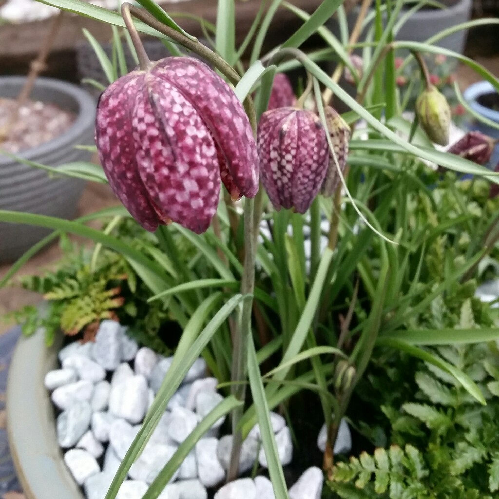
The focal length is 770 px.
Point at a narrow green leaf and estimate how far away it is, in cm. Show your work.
Pixel: (306, 315)
Endpoints: (281, 378), (331, 251)
Apparent size = sqrt((331 - 281)**2 + (378 - 251)**2) = 136 px
True size ~ 4.4 cm
Distance = focal length * true size / apparent size = 770 * 4.4 / 136 = 24.9 cm
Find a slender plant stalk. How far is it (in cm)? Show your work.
Pixel: (247, 237)
Endpoints: (199, 42), (233, 478)
Apparent size = sqrt((233 - 199)**2 + (478 - 42)**2) = 437 px
True size ~ 11.7 cm
Distance = focal length * true size / apparent size = 770 * 11.7 / 437 = 20.6 cm
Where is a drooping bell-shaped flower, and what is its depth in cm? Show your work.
Pixel: (174, 143)
Endpoints: (140, 70), (209, 224)
Apparent size = sqrt((209 - 140)**2 + (224 - 70)**2) = 169 px
True size ~ 3.7 cm
Distance = focal length * true size / apparent size = 770 * 3.7 / 169 = 16.9 cm
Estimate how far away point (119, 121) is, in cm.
16.5
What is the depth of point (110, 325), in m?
0.303
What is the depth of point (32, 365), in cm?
28.1
